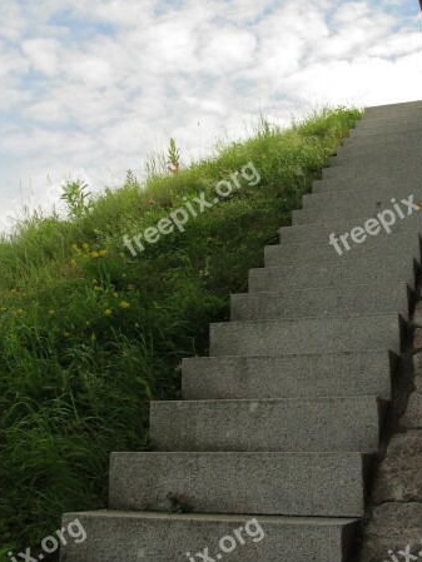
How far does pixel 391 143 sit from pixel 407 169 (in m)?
1.15

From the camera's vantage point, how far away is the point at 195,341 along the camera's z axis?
408 cm

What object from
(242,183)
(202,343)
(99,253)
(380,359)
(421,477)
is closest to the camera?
(421,477)

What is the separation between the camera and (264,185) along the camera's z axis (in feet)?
20.4

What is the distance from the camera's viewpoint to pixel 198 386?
11.8 feet

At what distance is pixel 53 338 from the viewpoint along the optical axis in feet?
13.3

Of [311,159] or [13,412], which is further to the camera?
[311,159]

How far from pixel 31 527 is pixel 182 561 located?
0.81m

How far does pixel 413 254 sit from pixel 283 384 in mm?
1382

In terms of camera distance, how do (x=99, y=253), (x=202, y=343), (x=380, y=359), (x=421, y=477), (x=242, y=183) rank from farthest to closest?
(x=242, y=183)
(x=99, y=253)
(x=202, y=343)
(x=380, y=359)
(x=421, y=477)

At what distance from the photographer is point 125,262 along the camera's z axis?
16.6 feet

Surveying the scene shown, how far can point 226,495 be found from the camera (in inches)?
112

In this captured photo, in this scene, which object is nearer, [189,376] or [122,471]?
[122,471]

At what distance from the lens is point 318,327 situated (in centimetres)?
363

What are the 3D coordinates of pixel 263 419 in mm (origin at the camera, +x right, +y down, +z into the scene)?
(233, 613, 3114)

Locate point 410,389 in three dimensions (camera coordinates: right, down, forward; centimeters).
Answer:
(90, 49, 316)

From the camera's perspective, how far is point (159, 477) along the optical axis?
9.87 feet

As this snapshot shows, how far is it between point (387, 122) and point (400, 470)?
576cm

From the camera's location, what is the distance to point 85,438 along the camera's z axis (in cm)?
339

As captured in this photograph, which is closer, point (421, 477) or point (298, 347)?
point (421, 477)

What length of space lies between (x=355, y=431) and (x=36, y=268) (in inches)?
134

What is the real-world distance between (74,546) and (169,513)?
0.39 m

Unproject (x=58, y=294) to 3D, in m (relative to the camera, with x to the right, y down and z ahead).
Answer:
(-1.03, 0.09, 4.76)
